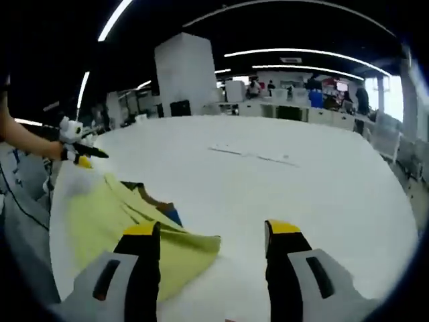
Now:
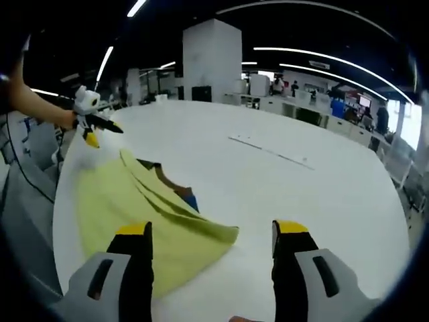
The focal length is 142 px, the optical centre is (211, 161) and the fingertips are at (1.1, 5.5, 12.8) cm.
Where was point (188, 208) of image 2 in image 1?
[170, 223]
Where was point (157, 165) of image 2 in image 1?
[140, 185]
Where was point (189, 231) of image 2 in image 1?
[173, 245]
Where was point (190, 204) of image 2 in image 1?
[172, 219]
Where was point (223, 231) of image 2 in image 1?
[205, 241]
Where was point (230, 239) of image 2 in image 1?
[213, 248]
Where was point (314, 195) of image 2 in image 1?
[301, 192]
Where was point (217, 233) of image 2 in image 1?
[200, 244]
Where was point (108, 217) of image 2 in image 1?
[99, 238]
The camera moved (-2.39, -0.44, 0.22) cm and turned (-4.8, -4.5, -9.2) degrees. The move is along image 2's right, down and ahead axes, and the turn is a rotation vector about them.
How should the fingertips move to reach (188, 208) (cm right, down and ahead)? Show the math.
Match in image 1: (170, 223)
Lens distortion: too large to triangulate
Estimated depth: about 19.9 cm
Right of the camera: about -3.4 cm
Down from the camera: about 6.9 cm
Offset = (right, down, depth) - fingertips = (-3.4, 6.9, 19.9) - (1.1, 5.5, 12.8) = (-4.5, 1.4, 7.1) cm
Is that point where the fingertips would close? no
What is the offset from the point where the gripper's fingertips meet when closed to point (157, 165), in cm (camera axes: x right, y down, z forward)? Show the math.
Match in image 1: (140, 185)
Lens distortion: small
With the camera's turn undone = (140, 185) rotated by (4.8, 4.5, 9.2) degrees = (152, 162)
Disparity in x = 152 - 157 = -5 px, too small to triangulate
Estimated depth: about 31.3 cm
Right of the camera: about -12.5 cm
Down from the camera: about 0.9 cm
Offset = (right, down, depth) - fingertips = (-12.5, 0.9, 31.3) - (1.1, 5.5, 12.8) = (-13.6, -4.6, 18.5) cm
Is that point where the fingertips would close? no
